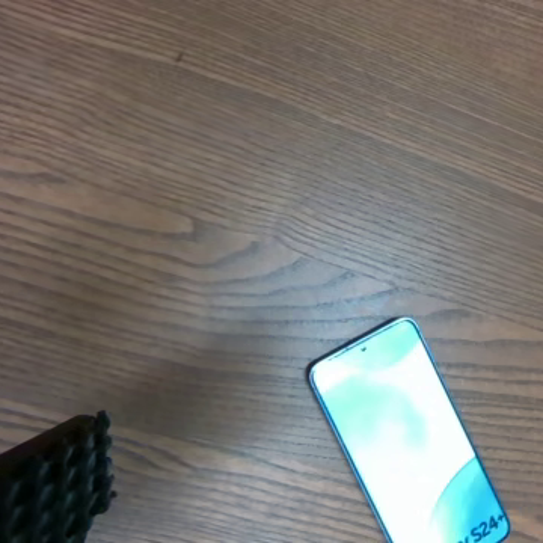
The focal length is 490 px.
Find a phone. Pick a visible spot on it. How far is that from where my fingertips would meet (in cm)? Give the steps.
Where the fingertips would meet: pixel (337, 445), depth ≈ 9.5 cm
Phone: pixel (379, 386), depth ≈ 29.8 cm
Forward = object depth - fingertip depth = 29.8 - 9.5 = 20.3 cm
Right of the fingertips ≈ 2.3 cm
Down from the fingertips ≈ 3.6 cm
Distance = sqrt(forward^2 + right^2 + down^2) = sqrt(20.3^2 + 2.3^2 + 3.6^2) = 20.7 cm
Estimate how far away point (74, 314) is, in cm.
26.8
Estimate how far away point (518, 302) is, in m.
0.338
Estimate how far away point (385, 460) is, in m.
0.295
